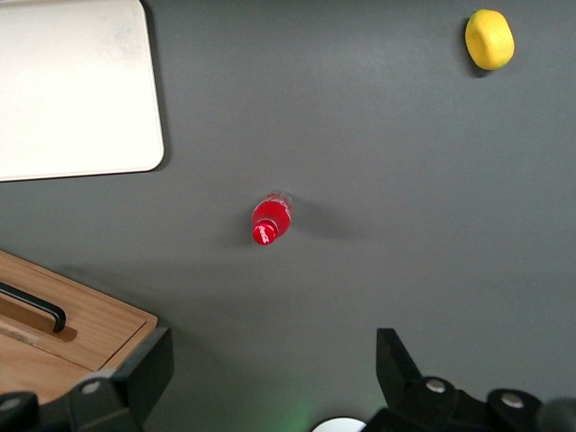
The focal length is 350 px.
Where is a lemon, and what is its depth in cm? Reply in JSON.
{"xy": [489, 35], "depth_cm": 48.1}
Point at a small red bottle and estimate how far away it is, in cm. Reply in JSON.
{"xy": [273, 213], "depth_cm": 45.7}
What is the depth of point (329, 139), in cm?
56.6
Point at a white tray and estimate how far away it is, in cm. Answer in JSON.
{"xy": [78, 105], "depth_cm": 56.3}
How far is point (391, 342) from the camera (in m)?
0.125
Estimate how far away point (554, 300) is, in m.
0.612
